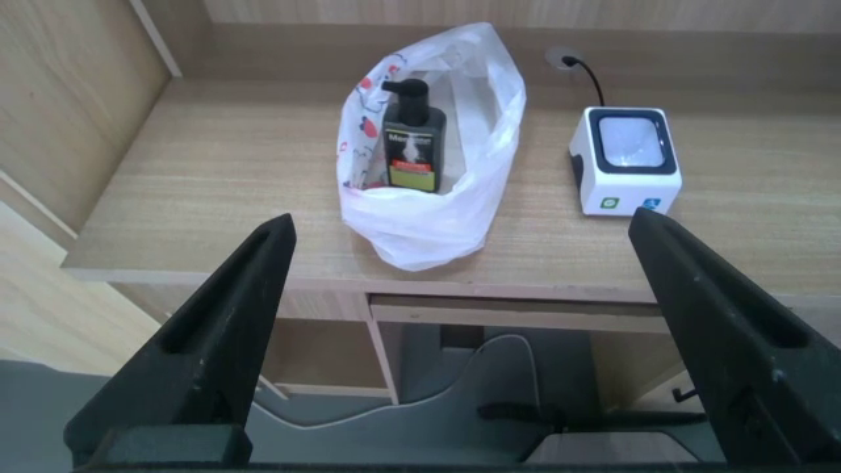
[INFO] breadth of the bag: 18.5 cm
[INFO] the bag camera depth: 40.4 cm
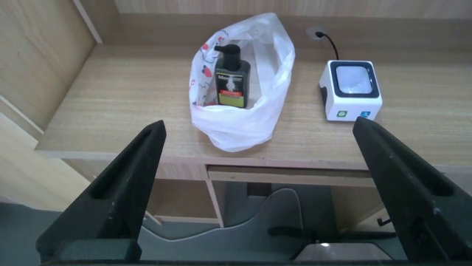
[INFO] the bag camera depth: 40.4 cm
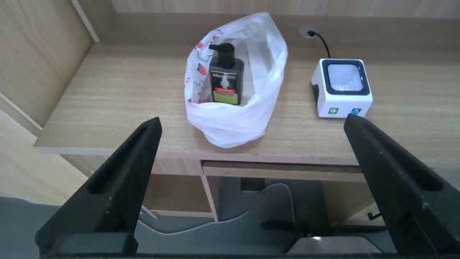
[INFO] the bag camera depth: 40.3 cm
